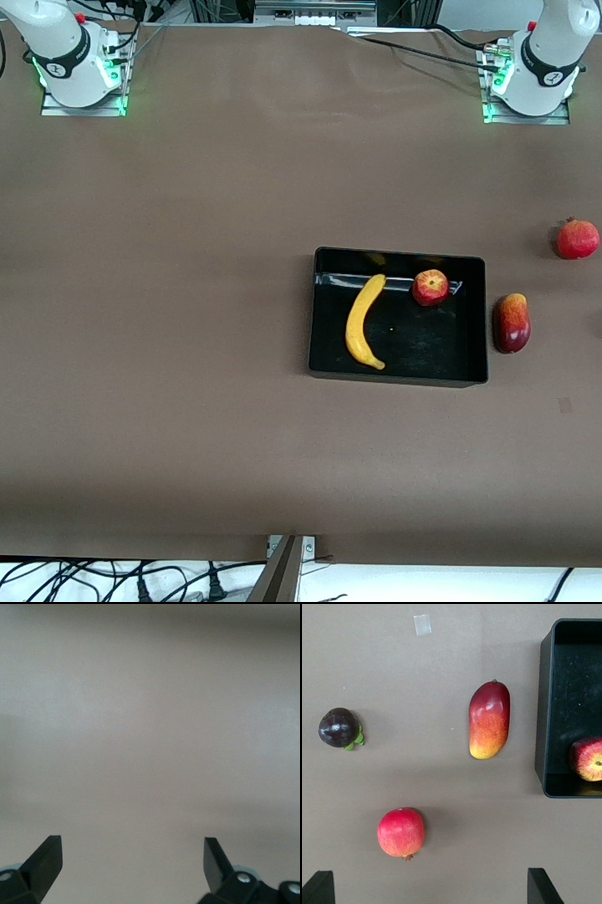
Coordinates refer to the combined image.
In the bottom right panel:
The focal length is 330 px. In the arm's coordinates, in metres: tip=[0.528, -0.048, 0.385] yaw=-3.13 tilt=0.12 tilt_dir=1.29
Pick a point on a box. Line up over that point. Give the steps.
Box: at (545, 708)
Where the gripper would land: (455, 743)
Offset right in the picture ~ 0.129 m
Offset up in the picture ~ 0.062 m
Picture right, in the arm's axes = (cos(yaw), sin(yaw)) = (cos(-3.13), sin(-3.13)) = (-1.000, -0.012)
Picture up, in the arm's axes = (-sin(yaw), cos(yaw)) = (0.012, -1.000)
Move = offset right * picture right + offset up * picture up = 0.129 * (-1.000, -0.012) + 0.062 * (0.012, -1.000) = (-0.128, -0.064) m
New position = tip + move = (0.528, -0.048) + (-0.128, -0.064) = (0.400, -0.112) m
Distance to move = sqrt((-0.128)**2 + (-0.064)**2) = 0.143 m
Lined up to begin with (within 0.02 m)? 0.143 >= 0.02, so no
